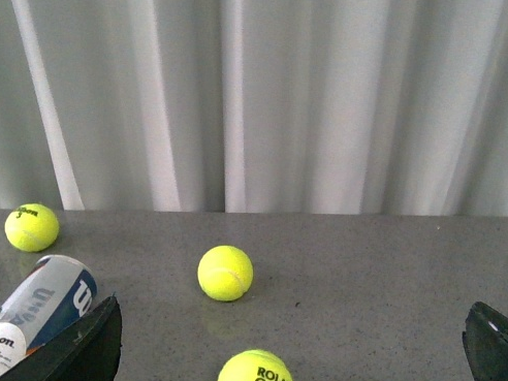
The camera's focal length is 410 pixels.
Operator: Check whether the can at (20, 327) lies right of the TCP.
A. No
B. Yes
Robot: A.
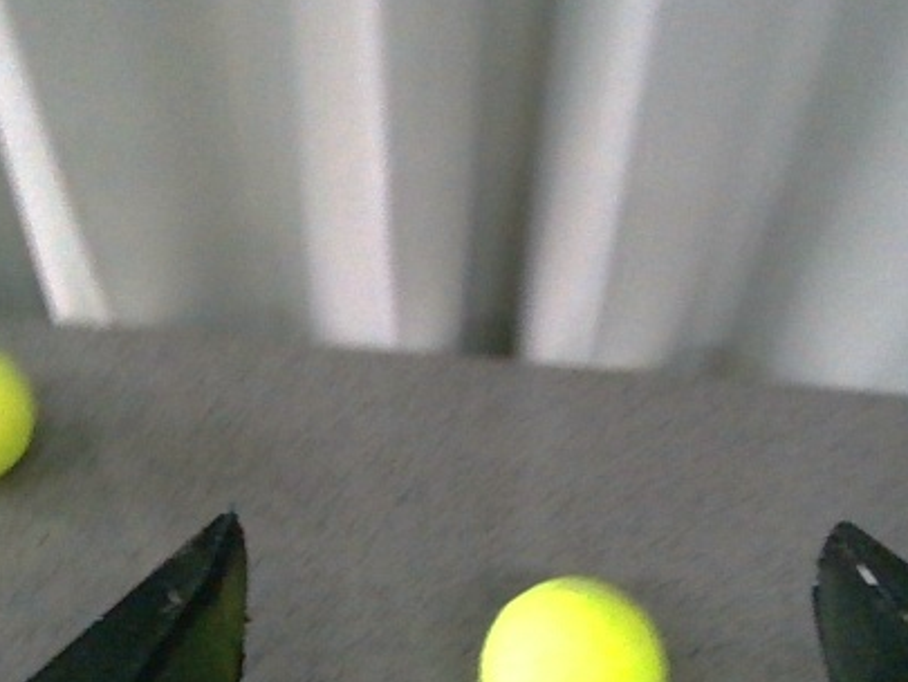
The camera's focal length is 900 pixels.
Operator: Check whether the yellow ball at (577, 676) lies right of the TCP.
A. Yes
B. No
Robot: A.
